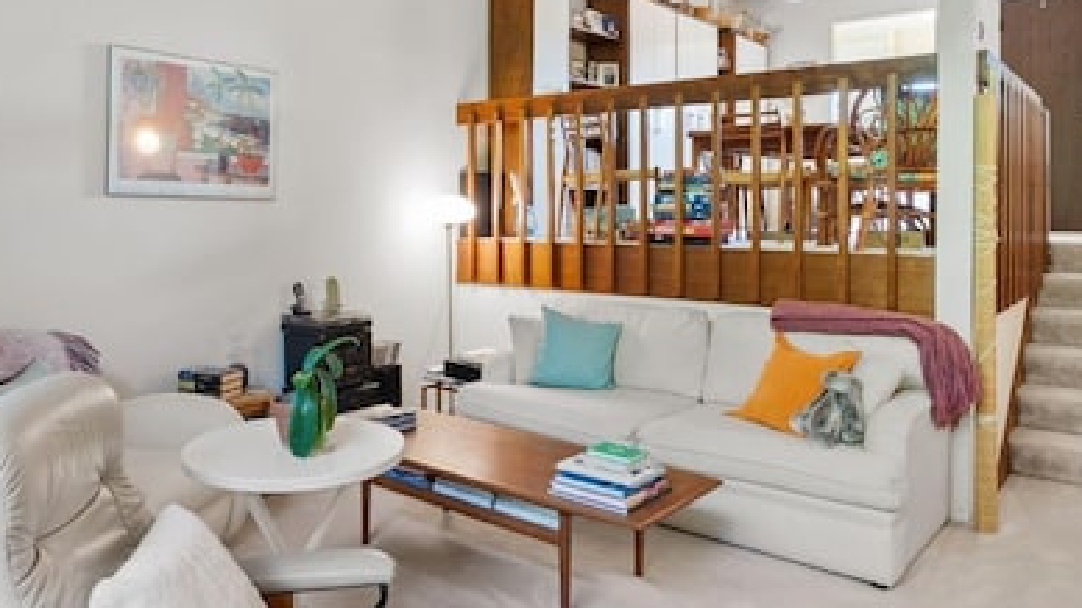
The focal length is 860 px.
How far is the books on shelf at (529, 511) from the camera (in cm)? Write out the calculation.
Edges: (493, 500), (559, 522)
Physical size ≈ 22.8 cm
Apparent size = √((559 - 493)² + (522 - 500)²) = 70 px
Depth = focal length × physical size / apparent size = 860 × 22.8 / 70 = 280.1 cm
